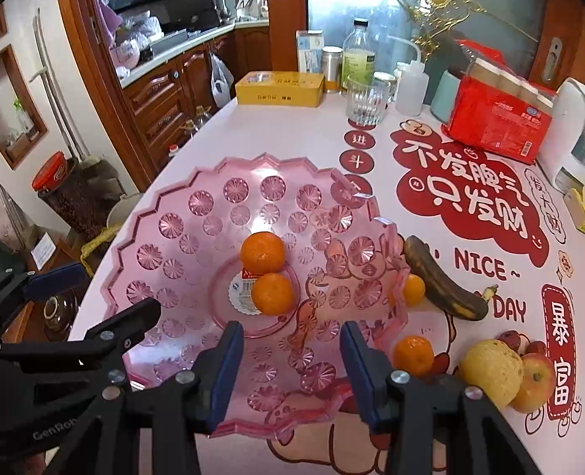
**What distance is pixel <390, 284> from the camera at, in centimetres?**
19.7 centimetres.

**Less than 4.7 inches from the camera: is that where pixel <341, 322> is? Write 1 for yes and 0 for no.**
0

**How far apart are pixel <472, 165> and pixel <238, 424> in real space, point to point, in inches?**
21.0 inches.

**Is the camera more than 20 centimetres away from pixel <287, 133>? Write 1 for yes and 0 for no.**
1

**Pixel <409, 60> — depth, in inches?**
19.4 inches.

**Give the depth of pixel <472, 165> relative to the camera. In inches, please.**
15.6 inches.

